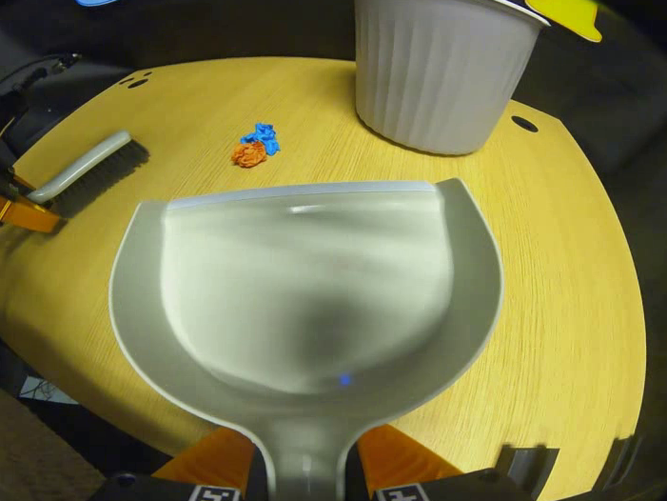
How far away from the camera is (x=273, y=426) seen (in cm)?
10.5

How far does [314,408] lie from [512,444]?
173mm

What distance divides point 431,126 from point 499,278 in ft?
0.741

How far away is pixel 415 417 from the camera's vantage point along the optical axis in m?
0.175

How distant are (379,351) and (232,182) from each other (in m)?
0.237

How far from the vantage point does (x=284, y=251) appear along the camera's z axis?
183 millimetres

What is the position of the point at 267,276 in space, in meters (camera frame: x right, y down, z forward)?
(-0.039, 0.018, 0.179)

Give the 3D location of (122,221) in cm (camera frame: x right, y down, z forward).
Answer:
(-22.0, -4.1, 26.5)

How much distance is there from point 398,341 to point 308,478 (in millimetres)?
98

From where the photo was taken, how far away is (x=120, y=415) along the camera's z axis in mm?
155

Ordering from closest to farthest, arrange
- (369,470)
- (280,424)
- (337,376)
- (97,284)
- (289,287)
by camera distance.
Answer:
(369,470) → (280,424) → (337,376) → (289,287) → (97,284)

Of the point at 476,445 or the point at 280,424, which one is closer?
the point at 280,424

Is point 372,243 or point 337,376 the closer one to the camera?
point 337,376

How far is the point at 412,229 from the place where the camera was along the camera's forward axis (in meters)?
0.186

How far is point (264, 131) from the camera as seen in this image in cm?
31.6

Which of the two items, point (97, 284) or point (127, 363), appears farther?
point (97, 284)

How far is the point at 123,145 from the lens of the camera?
276 millimetres

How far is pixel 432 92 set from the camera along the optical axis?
0.251 m

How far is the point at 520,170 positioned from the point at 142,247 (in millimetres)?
424

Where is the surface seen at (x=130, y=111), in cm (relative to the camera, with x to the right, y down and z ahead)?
(-37.2, -31.6, 43.1)

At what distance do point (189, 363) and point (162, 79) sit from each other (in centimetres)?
73.8

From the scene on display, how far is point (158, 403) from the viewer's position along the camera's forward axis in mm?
166

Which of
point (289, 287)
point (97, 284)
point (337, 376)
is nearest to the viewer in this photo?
point (337, 376)
